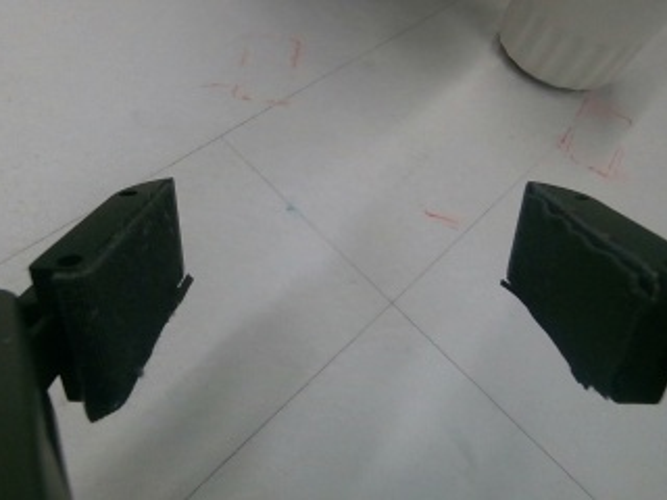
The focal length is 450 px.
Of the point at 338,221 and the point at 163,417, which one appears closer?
the point at 163,417

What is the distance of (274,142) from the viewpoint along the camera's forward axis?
17.9 cm

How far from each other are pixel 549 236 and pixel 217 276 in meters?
0.100

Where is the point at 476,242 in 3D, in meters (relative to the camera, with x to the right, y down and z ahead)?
(0.053, -0.003, 0.170)

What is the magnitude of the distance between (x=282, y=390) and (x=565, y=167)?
0.495 feet

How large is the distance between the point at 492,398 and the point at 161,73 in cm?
17.7

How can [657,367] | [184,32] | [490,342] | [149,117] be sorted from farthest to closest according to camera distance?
[184,32] → [149,117] → [490,342] → [657,367]

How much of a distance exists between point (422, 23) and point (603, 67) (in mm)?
86

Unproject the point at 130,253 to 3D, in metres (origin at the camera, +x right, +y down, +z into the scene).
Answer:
(-0.036, 0.001, 0.080)

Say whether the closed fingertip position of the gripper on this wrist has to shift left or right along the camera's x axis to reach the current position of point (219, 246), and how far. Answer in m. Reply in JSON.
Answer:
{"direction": "left", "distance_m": 0.040}

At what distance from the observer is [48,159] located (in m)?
0.159

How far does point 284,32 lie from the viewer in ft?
0.695

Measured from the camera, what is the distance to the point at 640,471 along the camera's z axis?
5.45 inches

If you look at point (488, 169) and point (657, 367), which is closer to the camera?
point (657, 367)

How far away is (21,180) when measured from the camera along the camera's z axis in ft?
0.502

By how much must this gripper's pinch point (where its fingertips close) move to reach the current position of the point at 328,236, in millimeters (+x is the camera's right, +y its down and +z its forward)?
(-3, 0, 54)

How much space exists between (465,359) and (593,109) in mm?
147

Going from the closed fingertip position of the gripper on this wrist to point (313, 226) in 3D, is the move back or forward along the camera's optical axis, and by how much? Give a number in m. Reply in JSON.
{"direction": "forward", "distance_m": 0.055}

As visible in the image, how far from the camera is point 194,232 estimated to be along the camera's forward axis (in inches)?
6.08

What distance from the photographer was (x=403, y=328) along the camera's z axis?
0.149 meters

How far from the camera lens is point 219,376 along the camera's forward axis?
132mm

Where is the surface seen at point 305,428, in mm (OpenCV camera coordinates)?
(-8, 51, 129)

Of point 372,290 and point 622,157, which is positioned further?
point 622,157

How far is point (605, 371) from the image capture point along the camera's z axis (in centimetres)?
7.6

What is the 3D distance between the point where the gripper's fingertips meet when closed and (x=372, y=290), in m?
0.051

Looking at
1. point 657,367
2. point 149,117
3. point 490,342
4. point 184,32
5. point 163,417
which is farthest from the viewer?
point 184,32

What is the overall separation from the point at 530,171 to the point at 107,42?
0.189 metres
